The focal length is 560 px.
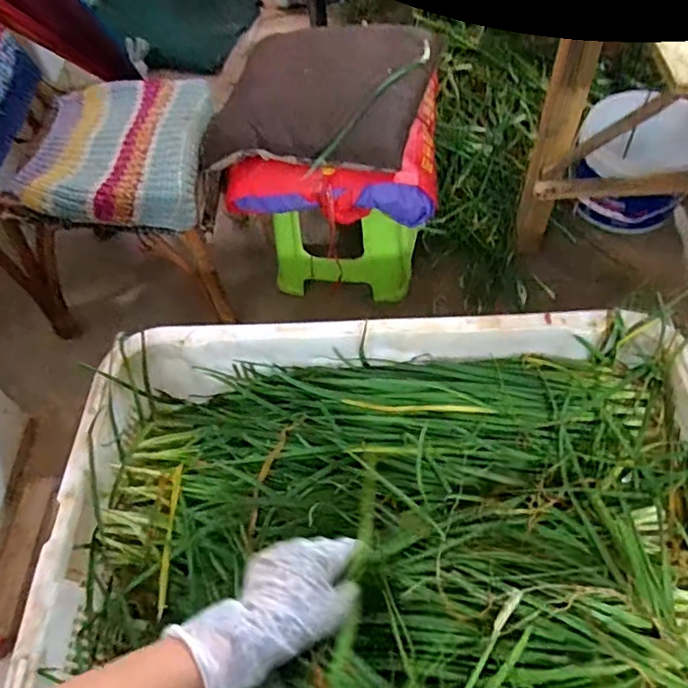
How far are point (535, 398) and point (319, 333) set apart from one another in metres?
0.263

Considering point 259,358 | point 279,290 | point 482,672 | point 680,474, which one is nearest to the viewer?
point 482,672

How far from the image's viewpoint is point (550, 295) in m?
1.132

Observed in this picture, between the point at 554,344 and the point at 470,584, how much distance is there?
1.010 feet

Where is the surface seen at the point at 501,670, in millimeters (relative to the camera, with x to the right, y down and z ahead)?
(130, 270, 467)

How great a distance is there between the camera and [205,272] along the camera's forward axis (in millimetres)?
1006

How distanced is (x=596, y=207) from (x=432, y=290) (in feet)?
1.307

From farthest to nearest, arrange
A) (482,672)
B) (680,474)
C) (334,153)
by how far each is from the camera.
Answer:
1. (334,153)
2. (680,474)
3. (482,672)

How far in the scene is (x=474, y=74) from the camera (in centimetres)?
132.0

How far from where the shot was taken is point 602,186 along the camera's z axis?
106.7 centimetres

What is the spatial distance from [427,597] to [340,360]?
0.301 metres

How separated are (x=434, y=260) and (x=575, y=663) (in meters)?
0.877

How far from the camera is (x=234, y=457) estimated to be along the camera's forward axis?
0.654 meters

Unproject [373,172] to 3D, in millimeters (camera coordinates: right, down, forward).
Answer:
(45, -270, 883)

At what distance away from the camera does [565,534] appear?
549 mm

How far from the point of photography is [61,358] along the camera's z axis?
1137 millimetres

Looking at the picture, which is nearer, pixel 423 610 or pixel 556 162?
pixel 423 610

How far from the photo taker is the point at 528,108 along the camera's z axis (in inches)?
52.67

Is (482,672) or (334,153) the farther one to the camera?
(334,153)

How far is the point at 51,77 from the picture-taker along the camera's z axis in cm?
192.3

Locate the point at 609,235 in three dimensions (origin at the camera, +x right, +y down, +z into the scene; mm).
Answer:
(574, -235, 1218)

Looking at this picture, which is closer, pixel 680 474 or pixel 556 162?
pixel 680 474

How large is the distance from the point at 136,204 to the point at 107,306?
40.4 cm
